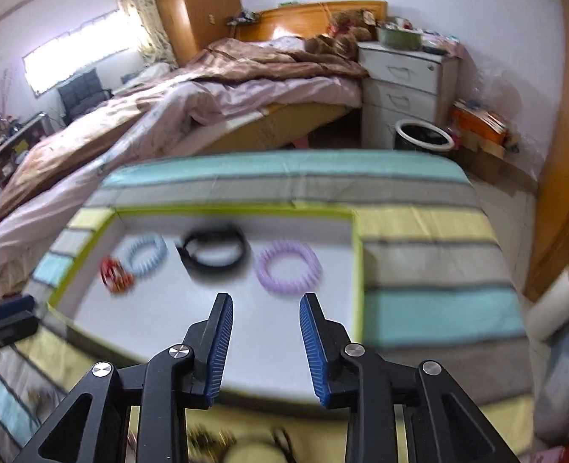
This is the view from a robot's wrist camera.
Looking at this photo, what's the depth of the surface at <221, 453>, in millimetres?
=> Close to 120 millimetres.
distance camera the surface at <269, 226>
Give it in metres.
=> The depth is 0.245 metres.
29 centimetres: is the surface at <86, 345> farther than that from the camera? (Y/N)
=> N.
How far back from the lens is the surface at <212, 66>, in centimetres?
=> I'd say 159.7 centimetres.
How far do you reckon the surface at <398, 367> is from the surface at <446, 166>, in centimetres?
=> That's roughly 32.5 centimetres.
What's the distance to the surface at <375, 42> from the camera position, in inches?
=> 37.7 inches, roughly.
